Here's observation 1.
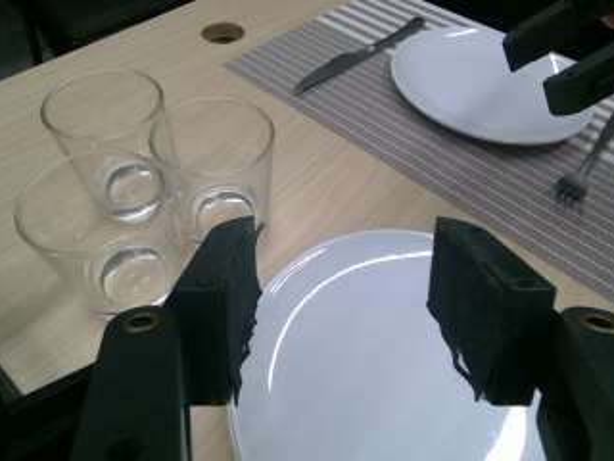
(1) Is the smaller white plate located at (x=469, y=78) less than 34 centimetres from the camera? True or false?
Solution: false
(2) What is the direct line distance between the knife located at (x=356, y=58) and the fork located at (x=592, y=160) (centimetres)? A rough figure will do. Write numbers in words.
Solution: twenty-five centimetres
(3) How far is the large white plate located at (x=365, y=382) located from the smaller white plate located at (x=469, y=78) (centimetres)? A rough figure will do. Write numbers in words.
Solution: thirty-five centimetres
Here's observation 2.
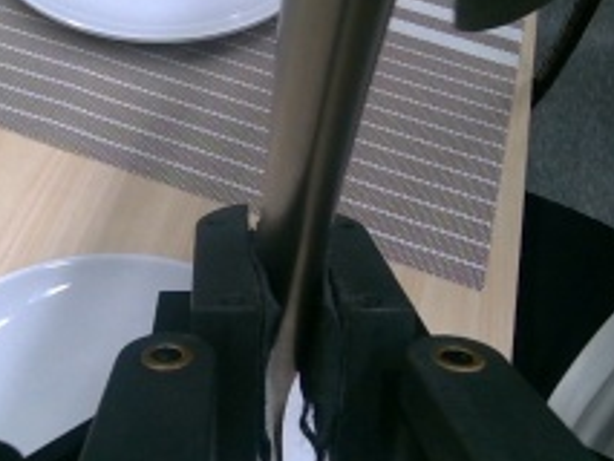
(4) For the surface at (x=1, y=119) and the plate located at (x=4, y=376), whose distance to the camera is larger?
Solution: the surface at (x=1, y=119)
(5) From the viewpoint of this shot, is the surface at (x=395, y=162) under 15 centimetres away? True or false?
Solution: false
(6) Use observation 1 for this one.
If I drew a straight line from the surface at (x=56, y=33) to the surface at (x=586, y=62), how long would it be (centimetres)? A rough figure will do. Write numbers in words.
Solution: one hundred three centimetres
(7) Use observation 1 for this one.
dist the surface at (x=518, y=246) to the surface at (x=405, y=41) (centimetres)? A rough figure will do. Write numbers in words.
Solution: twenty-seven centimetres
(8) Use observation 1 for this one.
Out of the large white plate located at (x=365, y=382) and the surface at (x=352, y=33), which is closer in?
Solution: the large white plate located at (x=365, y=382)
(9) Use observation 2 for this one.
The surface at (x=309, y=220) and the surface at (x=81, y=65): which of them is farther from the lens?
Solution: the surface at (x=81, y=65)
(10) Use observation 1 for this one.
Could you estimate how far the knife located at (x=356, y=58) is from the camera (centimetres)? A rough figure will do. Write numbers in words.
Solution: forty-six centimetres
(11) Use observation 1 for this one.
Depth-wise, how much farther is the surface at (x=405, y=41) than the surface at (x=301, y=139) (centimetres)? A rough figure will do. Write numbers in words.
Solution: eight centimetres
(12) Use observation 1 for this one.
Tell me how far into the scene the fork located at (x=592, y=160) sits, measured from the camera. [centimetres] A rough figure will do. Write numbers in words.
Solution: thirty-seven centimetres
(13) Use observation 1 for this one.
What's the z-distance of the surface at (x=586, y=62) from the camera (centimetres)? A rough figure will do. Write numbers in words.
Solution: twenty centimetres
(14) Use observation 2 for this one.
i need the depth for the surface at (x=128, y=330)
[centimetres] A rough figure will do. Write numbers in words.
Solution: twenty-five centimetres
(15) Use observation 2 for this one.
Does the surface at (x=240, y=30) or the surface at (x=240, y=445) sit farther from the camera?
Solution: the surface at (x=240, y=30)
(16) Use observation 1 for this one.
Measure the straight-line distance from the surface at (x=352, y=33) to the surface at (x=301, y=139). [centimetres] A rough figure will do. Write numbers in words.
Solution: twenty centimetres
